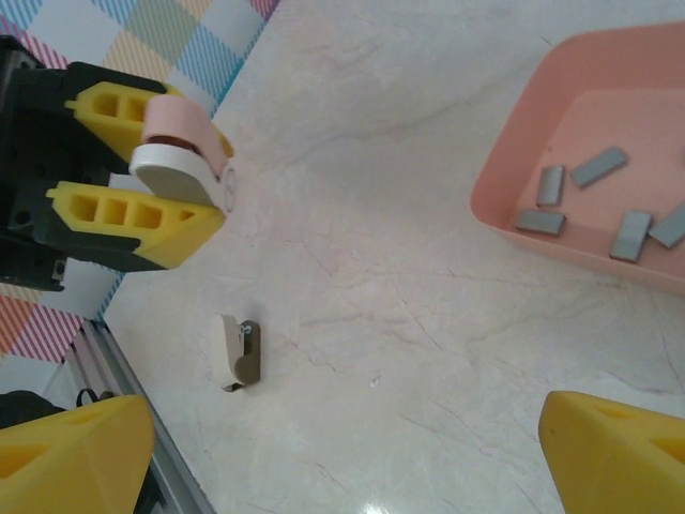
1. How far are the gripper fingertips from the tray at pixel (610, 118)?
approximately 26.5 cm
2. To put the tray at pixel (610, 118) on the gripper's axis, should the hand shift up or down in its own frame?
up
